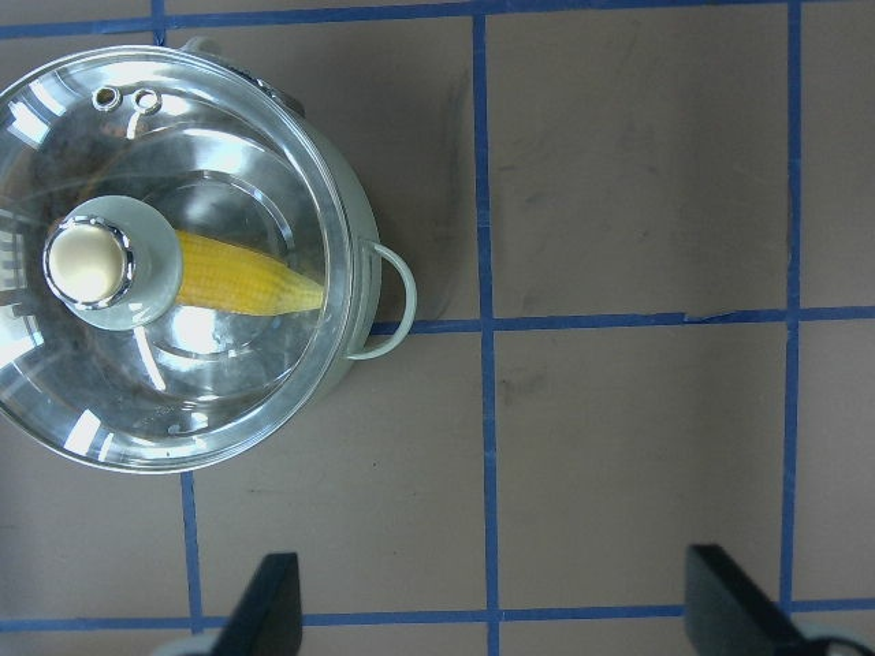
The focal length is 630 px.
Vertically, in the gripper's view, how far is the corn at (229, 279) from the jaws' center line?
(a) down by 6.7 cm
(b) up by 6.7 cm
Answer:
b
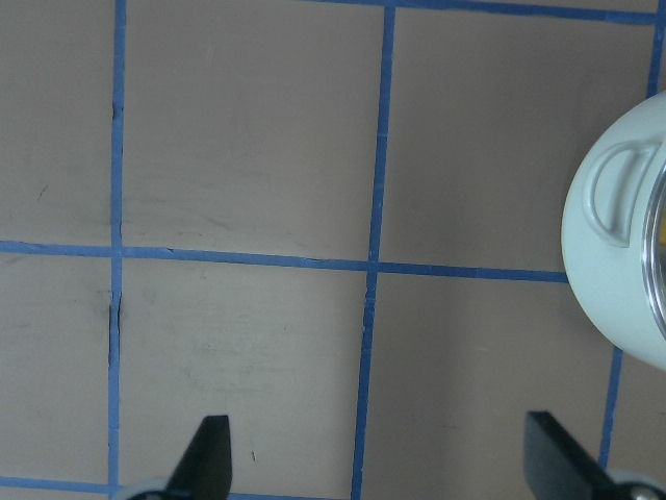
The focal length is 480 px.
Vertically, in the gripper's view, how far is the pot handle at (643, 150) from the jaws' center line?
(a) up by 10.9 cm
(b) down by 10.9 cm
Answer:
a
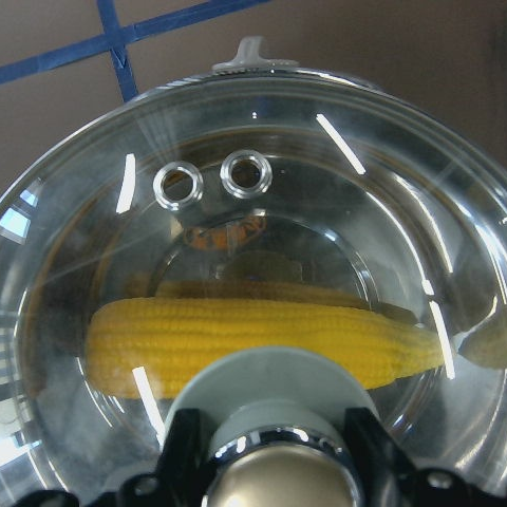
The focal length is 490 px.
Vertically, in the gripper's view, how far is the lid at (265, 206) from the jaws' center line?
(a) up by 7.4 cm
(b) down by 7.4 cm
Answer:
a
